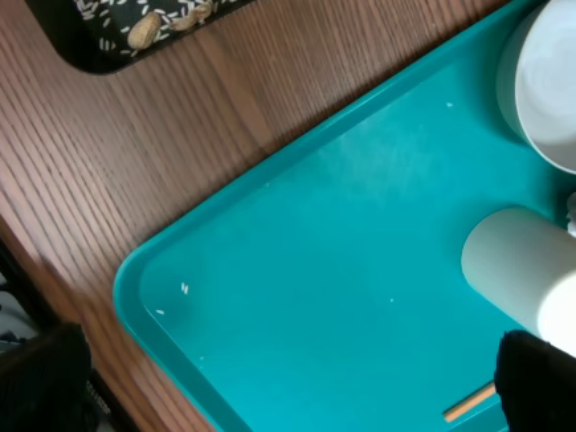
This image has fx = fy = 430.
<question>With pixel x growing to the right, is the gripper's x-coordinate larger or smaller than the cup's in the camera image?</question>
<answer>smaller</answer>
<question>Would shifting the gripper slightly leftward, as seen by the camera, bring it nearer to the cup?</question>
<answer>no</answer>
